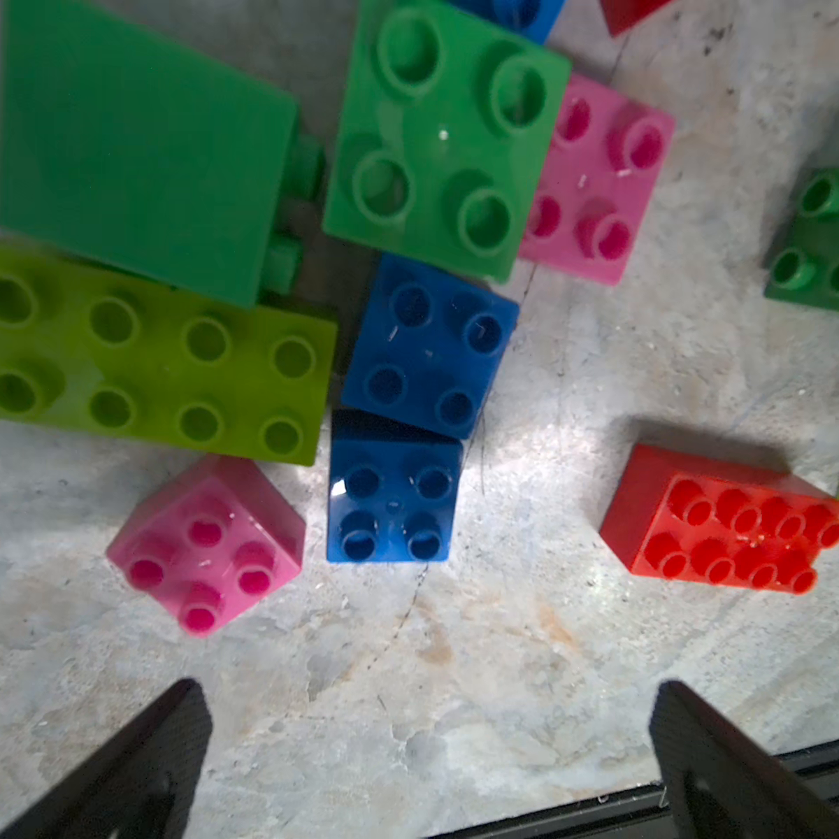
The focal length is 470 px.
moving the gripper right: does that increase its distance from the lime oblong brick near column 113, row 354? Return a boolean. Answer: true
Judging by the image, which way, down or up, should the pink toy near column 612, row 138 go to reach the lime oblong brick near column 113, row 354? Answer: down
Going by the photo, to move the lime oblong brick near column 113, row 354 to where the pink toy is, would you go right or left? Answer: right
